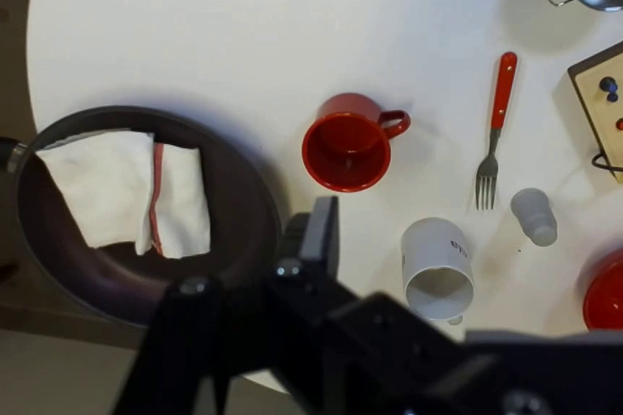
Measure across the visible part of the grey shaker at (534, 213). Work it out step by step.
Actual size ≈ 7.8 cm
Edges: (521, 189), (551, 244)
Size in pixels = √((551 − 521)² + (244 − 189)²) = 63 px
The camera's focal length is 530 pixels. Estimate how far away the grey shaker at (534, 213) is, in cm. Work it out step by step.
Depth = focal length × actual size ÷ size in pixels = 530 × 7.8 ÷ 63 = 65.6 cm
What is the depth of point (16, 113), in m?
1.576
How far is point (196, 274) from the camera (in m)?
0.702
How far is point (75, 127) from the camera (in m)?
0.582
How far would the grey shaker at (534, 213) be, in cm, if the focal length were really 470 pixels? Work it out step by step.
Depth = focal length × actual size ÷ size in pixels = 470 × 7.8 ÷ 63 = 58.2 cm
